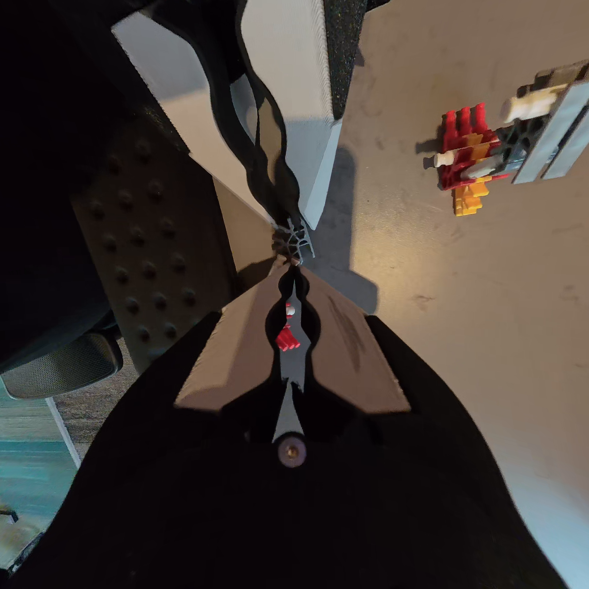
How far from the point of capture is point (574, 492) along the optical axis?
0.162m

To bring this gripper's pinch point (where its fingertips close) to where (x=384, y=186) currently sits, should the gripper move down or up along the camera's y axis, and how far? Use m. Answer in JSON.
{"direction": "up", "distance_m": 0.047}

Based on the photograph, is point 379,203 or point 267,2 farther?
point 379,203

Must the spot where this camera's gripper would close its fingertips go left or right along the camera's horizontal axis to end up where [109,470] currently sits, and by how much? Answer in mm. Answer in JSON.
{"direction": "left", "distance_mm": 39}

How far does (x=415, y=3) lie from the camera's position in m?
0.119

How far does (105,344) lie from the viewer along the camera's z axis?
0.344 m

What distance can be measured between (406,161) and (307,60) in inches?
3.26

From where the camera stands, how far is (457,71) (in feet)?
0.400

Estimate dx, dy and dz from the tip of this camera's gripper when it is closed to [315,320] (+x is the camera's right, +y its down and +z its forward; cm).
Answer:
(0.8, 2.5, -5.4)

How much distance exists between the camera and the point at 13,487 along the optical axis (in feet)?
5.521

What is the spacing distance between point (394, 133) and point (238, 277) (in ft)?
0.414

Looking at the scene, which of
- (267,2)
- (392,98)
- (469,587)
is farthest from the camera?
(392,98)

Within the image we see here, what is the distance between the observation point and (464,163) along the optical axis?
112 millimetres

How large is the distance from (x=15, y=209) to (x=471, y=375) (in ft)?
1.048

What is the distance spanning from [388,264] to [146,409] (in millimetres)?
138

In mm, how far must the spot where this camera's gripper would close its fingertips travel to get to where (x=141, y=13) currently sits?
114

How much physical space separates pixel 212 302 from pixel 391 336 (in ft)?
0.371

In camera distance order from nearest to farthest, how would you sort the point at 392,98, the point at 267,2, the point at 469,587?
1. the point at 469,587
2. the point at 267,2
3. the point at 392,98

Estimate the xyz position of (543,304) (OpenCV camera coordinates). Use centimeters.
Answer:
(14.0, 0.5, 13.9)

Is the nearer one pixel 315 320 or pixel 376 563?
pixel 376 563

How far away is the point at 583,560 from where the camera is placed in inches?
6.78

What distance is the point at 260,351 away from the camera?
0.080 meters

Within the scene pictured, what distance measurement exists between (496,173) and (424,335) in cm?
9.6

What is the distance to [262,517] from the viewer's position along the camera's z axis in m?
0.043

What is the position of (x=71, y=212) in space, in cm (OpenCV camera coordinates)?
(-17.7, -6.5, 19.6)

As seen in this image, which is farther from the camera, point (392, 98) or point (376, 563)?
point (392, 98)

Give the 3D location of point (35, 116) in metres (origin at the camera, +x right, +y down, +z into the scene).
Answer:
(-0.159, -0.110, 0.152)
